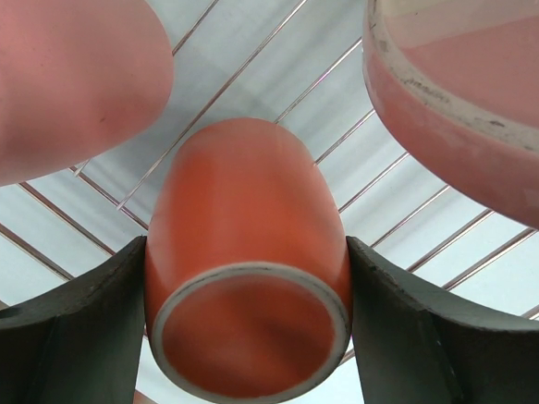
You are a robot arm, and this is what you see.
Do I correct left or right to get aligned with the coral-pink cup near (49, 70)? left
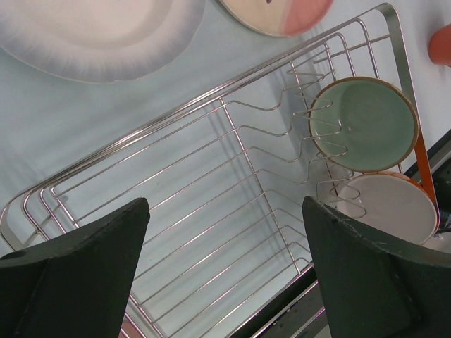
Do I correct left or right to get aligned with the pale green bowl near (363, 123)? right
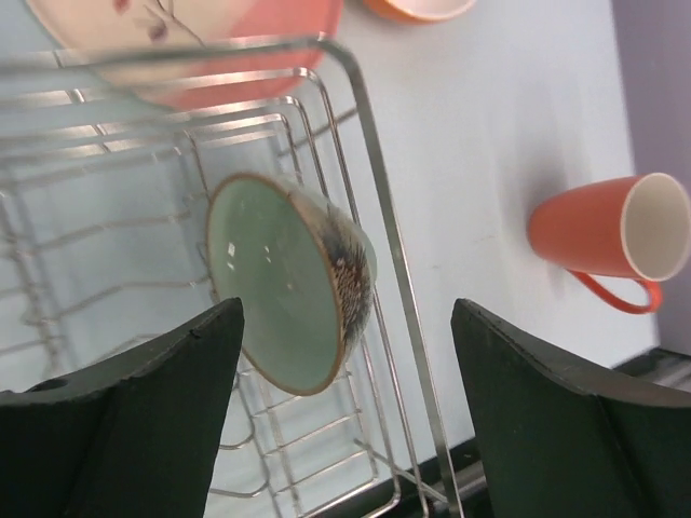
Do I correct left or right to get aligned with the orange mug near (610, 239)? right
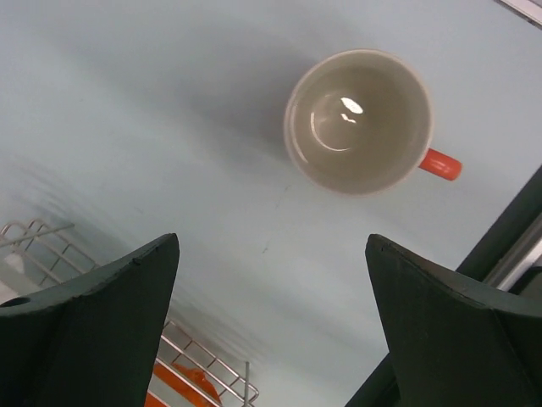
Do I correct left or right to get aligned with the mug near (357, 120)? right
